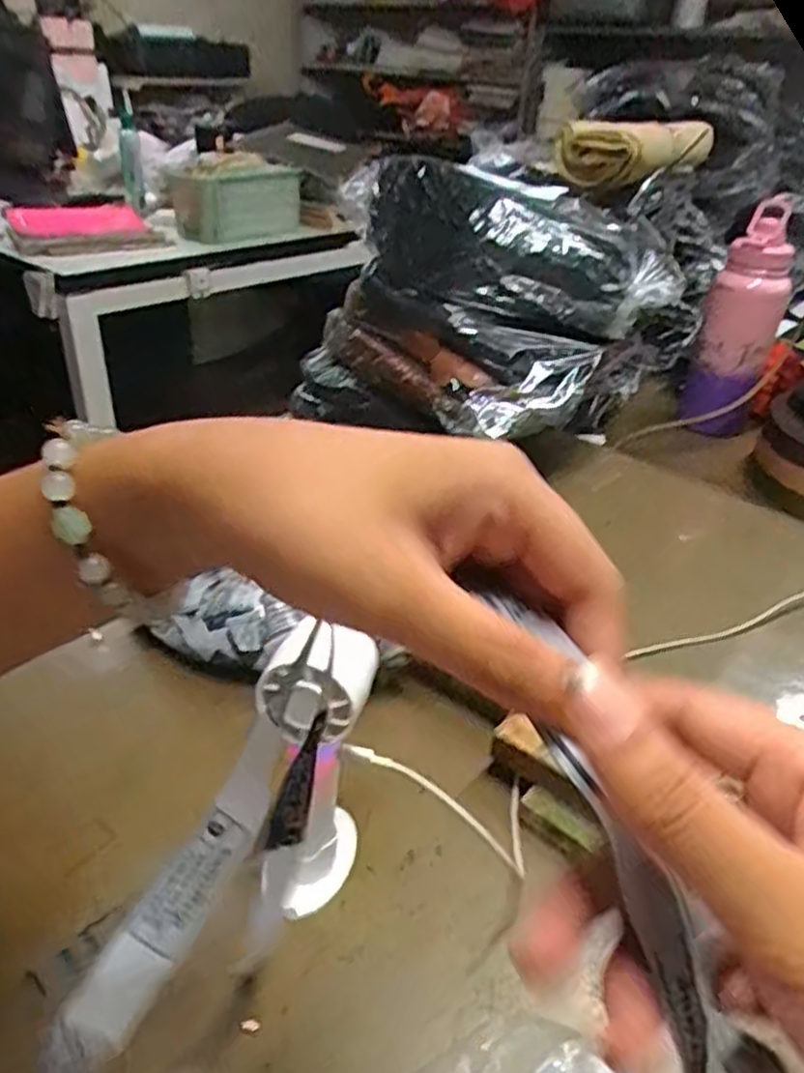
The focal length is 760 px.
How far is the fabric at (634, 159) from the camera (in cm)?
86.7
